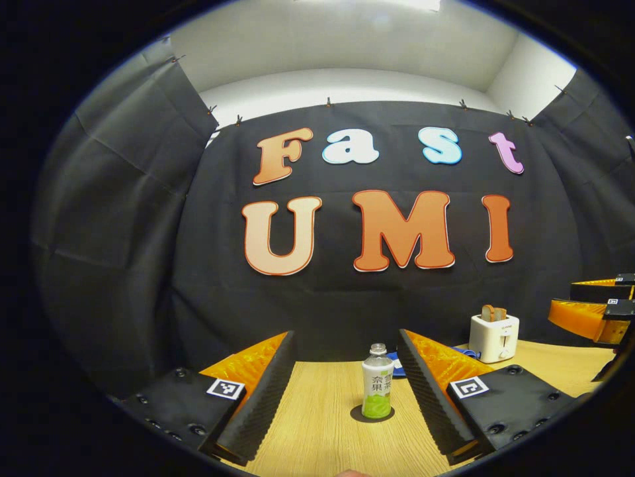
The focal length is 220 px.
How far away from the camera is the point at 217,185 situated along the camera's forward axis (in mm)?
934

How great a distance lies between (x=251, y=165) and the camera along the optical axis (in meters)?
0.96

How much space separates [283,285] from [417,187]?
2.112ft

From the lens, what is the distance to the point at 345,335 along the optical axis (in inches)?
25.69

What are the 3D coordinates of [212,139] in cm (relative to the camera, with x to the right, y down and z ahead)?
(-70.6, -72.3, 111.9)

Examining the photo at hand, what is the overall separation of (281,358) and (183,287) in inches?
35.48

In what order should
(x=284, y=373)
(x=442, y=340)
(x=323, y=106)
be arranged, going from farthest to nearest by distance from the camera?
(x=323, y=106), (x=442, y=340), (x=284, y=373)

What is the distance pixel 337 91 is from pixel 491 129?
1.04m

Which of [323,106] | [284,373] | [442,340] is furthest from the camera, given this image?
[323,106]

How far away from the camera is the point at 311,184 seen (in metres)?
0.83

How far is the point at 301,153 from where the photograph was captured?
92.1 centimetres

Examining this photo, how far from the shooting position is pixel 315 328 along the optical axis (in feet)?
2.19

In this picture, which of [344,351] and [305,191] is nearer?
[344,351]

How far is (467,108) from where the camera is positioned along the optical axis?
80.3 centimetres

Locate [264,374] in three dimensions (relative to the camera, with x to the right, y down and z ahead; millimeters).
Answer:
(-30, 80, 87)

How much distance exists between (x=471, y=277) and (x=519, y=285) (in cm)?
27.7

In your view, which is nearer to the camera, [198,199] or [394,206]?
[394,206]

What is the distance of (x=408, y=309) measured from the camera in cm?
63.7

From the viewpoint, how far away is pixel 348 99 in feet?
3.61

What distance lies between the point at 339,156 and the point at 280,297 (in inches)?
27.33

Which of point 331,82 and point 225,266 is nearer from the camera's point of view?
point 225,266

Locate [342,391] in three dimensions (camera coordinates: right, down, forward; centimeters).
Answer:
(5.0, 45.8, 41.7)

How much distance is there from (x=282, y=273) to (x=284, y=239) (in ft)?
0.46
